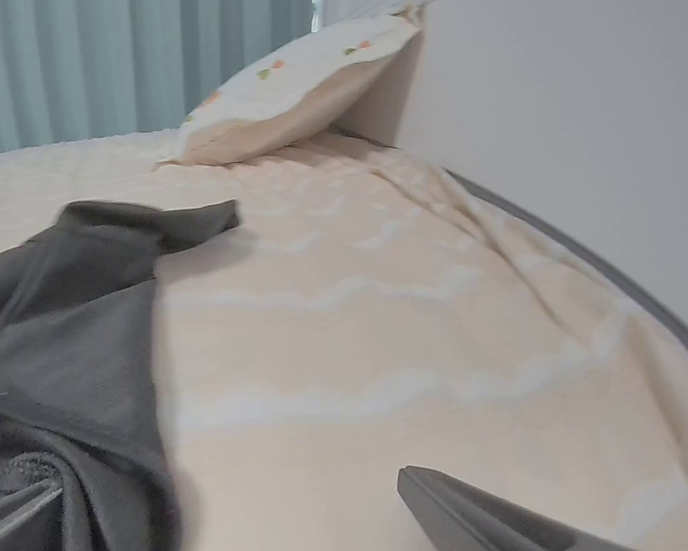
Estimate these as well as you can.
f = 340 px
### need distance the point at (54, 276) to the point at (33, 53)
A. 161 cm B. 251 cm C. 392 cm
A

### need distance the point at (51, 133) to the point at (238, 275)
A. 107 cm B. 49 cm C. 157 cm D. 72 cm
C

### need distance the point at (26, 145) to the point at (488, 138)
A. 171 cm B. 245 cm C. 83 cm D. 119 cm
A

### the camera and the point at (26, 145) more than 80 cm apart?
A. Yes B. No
A

